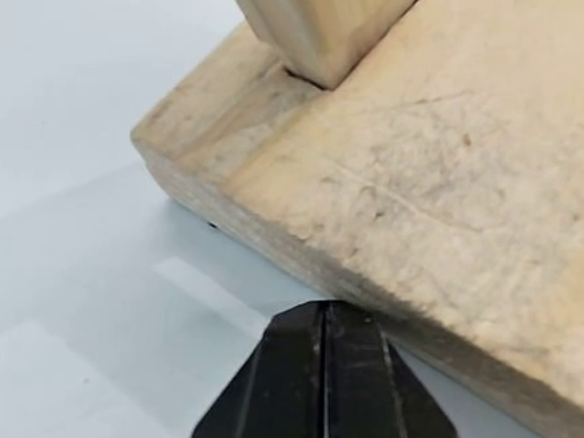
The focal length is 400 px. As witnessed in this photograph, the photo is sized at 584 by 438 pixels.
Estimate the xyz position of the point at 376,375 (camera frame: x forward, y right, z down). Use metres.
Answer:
(0.058, 0.013, 0.024)

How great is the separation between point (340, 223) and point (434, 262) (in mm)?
21

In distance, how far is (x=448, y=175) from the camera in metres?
0.085

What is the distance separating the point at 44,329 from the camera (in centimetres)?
11.4

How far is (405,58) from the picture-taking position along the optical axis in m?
0.105

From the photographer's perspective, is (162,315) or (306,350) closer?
(306,350)

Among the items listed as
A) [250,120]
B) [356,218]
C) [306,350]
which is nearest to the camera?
[306,350]

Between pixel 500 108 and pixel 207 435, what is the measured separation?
87mm

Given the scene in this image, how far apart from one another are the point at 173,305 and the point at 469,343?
7.8 centimetres

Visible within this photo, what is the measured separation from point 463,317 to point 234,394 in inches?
1.63

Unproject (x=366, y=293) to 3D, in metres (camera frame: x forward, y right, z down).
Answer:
(0.081, 0.015, 0.015)

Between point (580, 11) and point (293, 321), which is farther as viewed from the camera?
point (580, 11)

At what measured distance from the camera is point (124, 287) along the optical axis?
4.59 inches

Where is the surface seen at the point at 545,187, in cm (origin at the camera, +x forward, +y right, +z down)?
(7.8, 5.0, -0.6)

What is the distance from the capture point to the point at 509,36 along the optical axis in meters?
0.101

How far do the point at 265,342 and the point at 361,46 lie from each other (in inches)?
2.99

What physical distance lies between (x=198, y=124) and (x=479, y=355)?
8.4 cm

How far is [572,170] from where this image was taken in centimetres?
7.9

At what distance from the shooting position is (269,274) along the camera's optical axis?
0.364 feet

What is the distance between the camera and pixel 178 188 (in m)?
0.119

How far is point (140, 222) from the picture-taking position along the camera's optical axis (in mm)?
128

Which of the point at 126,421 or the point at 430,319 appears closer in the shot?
the point at 430,319

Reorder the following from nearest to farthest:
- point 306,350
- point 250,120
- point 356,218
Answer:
point 306,350 < point 356,218 < point 250,120
